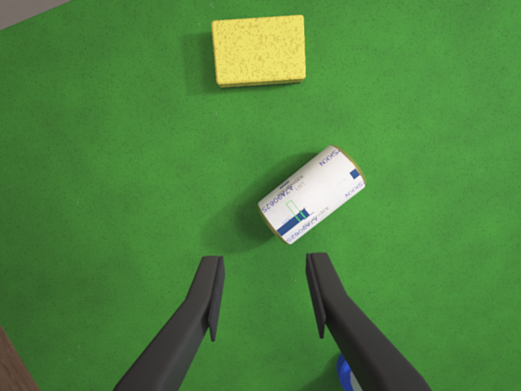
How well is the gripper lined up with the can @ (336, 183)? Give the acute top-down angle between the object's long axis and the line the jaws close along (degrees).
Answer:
37°.
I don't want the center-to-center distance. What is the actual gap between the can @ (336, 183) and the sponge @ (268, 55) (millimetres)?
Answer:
84 mm.
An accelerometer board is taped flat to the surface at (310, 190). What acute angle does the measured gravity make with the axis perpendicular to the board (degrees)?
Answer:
20°.
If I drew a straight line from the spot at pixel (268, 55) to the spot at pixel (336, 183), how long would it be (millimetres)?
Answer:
165 mm.
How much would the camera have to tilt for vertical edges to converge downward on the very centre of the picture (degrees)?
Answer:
10°.
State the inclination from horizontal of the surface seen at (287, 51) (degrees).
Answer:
0°.
